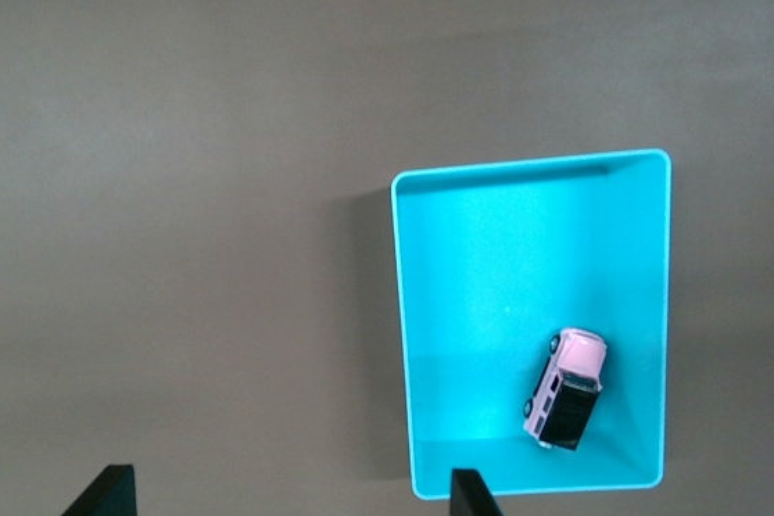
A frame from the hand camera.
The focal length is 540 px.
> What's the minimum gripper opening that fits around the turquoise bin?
The breadth of the turquoise bin is about 24.1cm.
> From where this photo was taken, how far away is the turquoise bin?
From the viewpoint of this photo, the turquoise bin is 55.2cm away.
